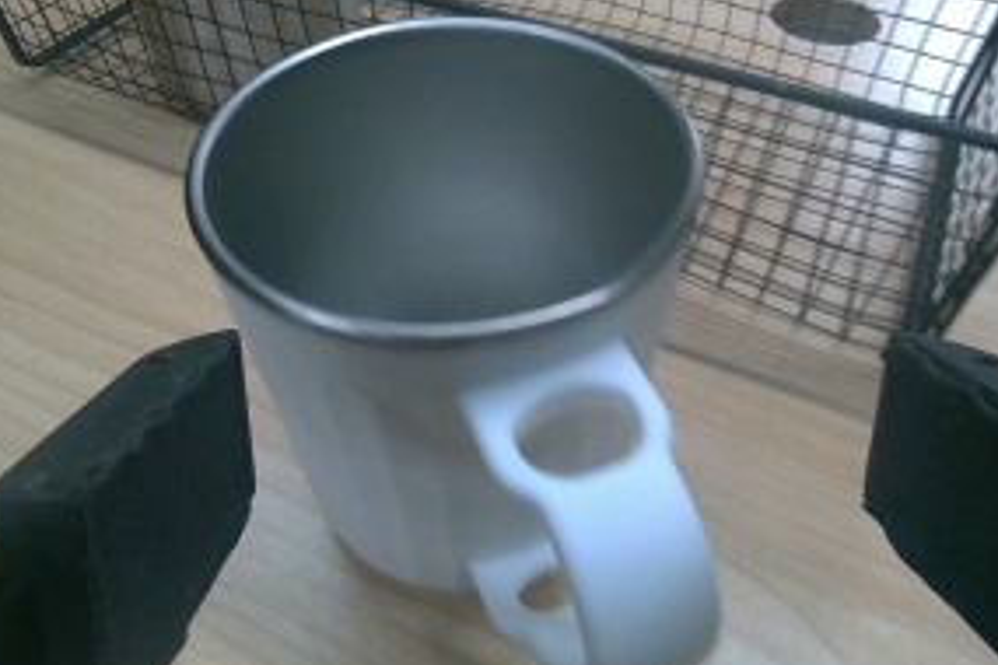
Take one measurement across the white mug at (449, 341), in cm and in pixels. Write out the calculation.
Physical span: about 12.3 cm
Endpoints: (439, 23), (458, 589)
Apparent span = sqrt((458 - 439)^2 + (589 - 23)^2) = 566 px
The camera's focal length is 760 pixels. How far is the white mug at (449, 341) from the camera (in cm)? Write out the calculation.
Depth = focal length * physical span / apparent span = 760 * 12.3 / 566 = 16.5 cm
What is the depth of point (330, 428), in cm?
12.6
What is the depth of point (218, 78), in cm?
28.7
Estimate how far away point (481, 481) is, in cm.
13.2
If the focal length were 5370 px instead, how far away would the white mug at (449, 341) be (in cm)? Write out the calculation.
Depth = focal length * physical span / apparent span = 5370 * 12.3 / 566 = 116.7 cm
